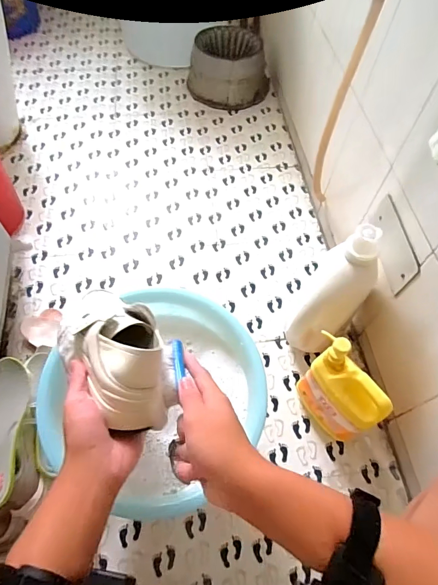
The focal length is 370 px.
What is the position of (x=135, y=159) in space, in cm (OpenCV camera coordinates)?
(-27.1, -42.8, 121.2)

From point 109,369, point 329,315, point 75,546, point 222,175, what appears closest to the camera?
point 75,546

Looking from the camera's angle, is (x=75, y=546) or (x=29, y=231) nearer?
(x=75, y=546)

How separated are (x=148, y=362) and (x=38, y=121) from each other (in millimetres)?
1245

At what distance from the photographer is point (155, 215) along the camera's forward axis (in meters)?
1.098

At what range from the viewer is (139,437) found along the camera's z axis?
40.0cm

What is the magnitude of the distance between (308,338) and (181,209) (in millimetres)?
567

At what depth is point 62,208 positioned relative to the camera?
1112 millimetres

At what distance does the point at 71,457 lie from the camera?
0.343m

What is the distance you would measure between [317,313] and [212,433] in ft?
1.523

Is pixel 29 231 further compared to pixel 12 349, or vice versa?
pixel 29 231

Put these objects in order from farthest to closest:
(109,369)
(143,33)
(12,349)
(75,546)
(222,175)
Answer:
(143,33) → (222,175) → (12,349) → (109,369) → (75,546)

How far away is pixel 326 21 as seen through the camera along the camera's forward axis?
93.3 cm

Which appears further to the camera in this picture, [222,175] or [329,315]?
[222,175]

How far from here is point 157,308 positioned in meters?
0.704

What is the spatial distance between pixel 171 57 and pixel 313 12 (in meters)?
0.645

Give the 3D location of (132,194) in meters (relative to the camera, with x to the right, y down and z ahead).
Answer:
(-0.259, -0.291, 1.120)

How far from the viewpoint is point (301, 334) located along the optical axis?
0.771 metres

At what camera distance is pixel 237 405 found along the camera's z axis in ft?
2.014

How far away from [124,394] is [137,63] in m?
1.498

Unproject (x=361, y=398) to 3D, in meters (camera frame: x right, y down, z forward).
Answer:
(0.246, 0.184, 0.648)

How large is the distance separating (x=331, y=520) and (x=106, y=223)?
3.208ft

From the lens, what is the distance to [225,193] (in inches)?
45.07
